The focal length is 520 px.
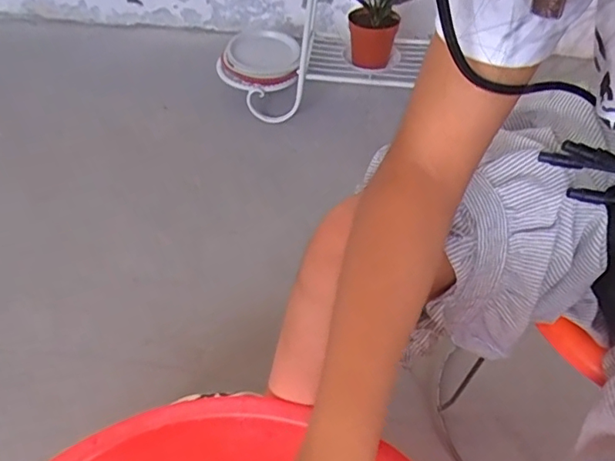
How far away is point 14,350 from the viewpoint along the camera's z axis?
2.834 feet

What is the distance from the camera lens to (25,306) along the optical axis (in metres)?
0.931

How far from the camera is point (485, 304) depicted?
470mm

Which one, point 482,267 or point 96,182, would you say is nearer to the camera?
point 482,267

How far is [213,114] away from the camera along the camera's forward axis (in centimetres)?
121.0

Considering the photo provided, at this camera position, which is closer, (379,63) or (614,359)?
(614,359)

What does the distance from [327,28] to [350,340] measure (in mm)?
1286

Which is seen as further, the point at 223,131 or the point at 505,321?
the point at 223,131

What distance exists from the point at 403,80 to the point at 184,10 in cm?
62.1

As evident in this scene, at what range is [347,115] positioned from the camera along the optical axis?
1.196 metres

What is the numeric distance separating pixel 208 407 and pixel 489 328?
32.1cm

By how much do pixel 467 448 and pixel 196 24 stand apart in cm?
123.8

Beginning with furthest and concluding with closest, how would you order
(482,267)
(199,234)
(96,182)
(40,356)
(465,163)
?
(96,182) → (199,234) → (40,356) → (482,267) → (465,163)

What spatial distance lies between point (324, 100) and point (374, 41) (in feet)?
0.563

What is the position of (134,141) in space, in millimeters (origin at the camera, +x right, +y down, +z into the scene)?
(-366, -188, 1105)

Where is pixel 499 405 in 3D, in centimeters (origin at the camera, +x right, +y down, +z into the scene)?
(28.8, 26.4, 78.7)

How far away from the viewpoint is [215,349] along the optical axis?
87.1 cm

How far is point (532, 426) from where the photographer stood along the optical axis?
77.0cm

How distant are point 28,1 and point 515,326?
5.922 feet

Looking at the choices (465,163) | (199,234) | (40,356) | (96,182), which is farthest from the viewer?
(96,182)

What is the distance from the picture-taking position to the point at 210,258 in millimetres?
1033

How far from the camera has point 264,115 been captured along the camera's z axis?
47.96 inches

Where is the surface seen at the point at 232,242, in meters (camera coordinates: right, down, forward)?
(-0.152, 0.024, 1.055)
